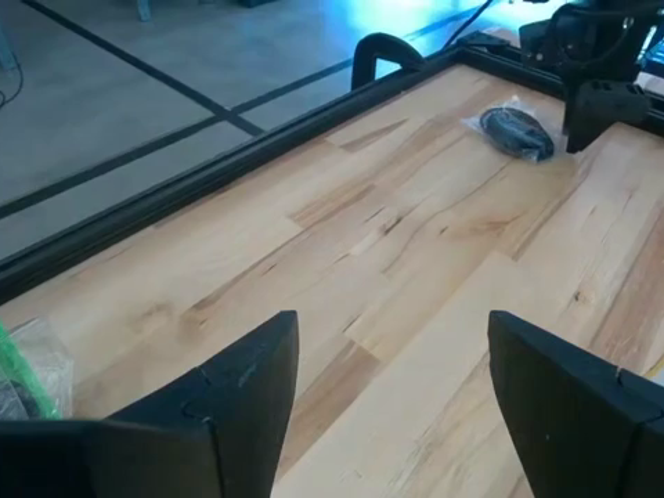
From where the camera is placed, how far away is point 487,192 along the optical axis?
0.426 m

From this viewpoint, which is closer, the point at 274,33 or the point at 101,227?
the point at 101,227

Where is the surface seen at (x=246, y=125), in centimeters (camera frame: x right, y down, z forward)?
(-40.8, -60.0, 220.6)

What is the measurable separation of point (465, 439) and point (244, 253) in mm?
211

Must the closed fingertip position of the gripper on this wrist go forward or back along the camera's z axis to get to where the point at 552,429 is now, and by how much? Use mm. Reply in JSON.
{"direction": "back", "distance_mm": 33}

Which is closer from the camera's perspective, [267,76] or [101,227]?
[101,227]

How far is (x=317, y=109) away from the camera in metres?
0.498

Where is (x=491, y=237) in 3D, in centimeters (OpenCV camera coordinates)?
(13.9, -1.0, 38.1)

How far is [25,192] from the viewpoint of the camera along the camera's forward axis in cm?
180.5

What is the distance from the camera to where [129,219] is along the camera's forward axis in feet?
1.216

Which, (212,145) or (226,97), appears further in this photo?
(226,97)

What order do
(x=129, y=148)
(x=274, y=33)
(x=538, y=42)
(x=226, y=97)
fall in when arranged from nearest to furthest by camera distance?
1. (x=538, y=42)
2. (x=129, y=148)
3. (x=226, y=97)
4. (x=274, y=33)

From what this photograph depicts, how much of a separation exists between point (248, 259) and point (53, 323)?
13.7cm

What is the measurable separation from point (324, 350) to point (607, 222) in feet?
0.965

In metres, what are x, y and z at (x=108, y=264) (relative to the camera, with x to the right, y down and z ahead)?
(-0.169, 0.012, 0.350)

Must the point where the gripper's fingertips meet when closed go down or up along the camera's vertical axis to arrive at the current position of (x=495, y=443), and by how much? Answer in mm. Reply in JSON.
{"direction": "down", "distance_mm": 94}

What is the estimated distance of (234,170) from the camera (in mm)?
429

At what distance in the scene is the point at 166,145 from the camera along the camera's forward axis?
6.788 feet

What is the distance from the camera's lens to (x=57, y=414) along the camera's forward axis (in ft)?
0.670

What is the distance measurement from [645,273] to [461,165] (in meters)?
0.195

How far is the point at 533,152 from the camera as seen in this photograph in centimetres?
46.9

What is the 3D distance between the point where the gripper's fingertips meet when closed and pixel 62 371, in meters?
0.187

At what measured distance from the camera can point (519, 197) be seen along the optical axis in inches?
16.67

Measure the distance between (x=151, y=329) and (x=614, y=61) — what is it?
45.7cm

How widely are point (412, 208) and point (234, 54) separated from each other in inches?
108.73

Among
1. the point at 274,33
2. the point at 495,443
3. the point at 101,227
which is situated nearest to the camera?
the point at 495,443

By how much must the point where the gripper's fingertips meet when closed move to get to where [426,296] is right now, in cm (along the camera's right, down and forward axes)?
(5.5, 1.6, 22.5)
